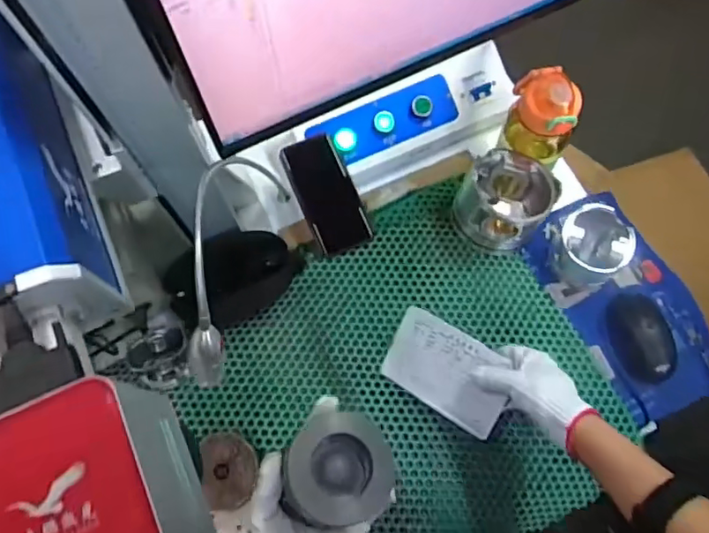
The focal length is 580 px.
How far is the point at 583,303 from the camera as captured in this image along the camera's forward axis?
2.656ft

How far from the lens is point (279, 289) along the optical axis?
30.16 inches

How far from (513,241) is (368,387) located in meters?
0.278

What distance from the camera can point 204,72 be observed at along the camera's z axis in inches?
18.32

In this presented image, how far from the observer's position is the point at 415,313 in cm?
70.5

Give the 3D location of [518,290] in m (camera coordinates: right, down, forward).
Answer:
(0.220, 0.032, 0.771)

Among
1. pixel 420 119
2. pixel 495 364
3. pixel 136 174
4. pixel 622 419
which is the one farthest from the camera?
pixel 420 119

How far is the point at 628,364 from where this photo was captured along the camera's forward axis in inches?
29.26

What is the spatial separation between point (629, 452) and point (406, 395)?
262 mm

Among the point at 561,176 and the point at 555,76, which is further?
the point at 561,176

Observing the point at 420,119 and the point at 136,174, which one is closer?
the point at 136,174

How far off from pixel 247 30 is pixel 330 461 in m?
0.353

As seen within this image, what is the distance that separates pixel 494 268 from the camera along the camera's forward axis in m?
0.780

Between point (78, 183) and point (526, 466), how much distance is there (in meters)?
0.578

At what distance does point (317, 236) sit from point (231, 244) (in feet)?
0.384

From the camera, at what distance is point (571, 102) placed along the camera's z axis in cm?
70.2

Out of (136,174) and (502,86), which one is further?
(502,86)

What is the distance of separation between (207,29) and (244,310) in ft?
1.328

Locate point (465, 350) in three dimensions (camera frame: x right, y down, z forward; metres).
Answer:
(0.129, 0.098, 0.672)

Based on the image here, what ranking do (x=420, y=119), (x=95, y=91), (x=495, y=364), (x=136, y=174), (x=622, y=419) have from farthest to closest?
(x=420, y=119)
(x=622, y=419)
(x=495, y=364)
(x=136, y=174)
(x=95, y=91)

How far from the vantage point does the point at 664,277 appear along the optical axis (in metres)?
0.791

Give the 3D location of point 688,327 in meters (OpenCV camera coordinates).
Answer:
(0.446, 0.082, 0.770)

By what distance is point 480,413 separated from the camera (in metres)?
0.663
